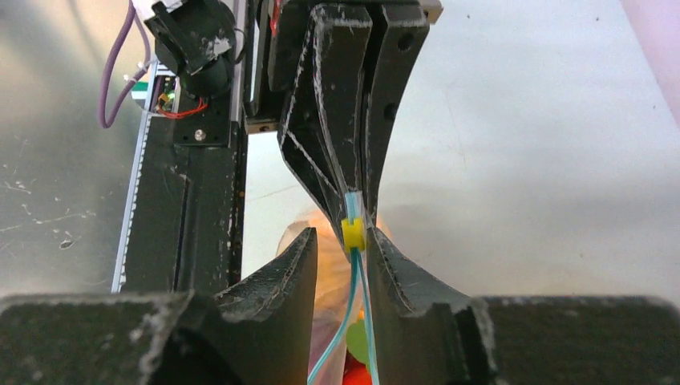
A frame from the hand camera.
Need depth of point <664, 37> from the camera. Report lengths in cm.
61.6 centimeters
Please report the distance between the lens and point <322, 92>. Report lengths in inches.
5.7 inches
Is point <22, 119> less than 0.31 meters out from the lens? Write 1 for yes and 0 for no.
0
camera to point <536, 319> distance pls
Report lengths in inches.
1.3 inches
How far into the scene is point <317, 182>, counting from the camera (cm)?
19.9 centimeters
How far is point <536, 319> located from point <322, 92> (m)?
0.127 meters
